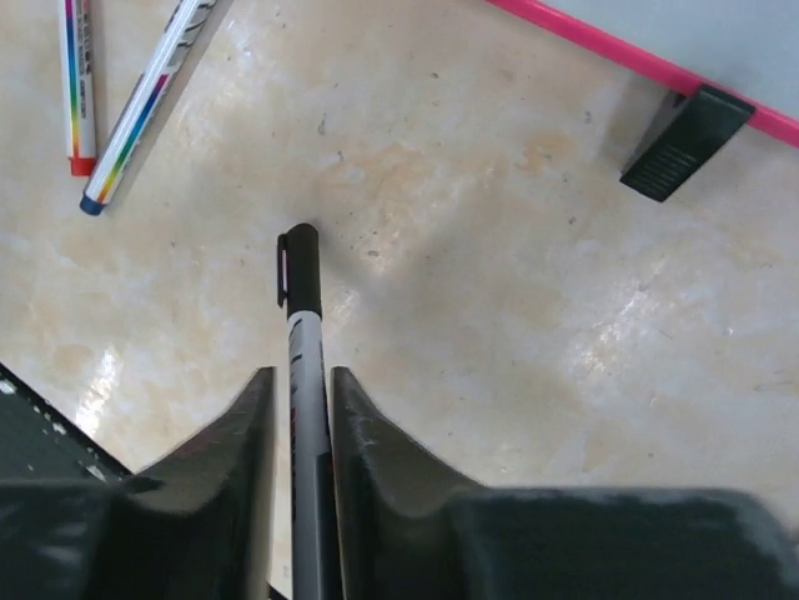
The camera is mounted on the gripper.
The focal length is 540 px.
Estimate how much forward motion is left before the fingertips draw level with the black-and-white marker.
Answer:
around 32 mm
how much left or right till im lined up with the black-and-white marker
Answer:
2 mm to the left
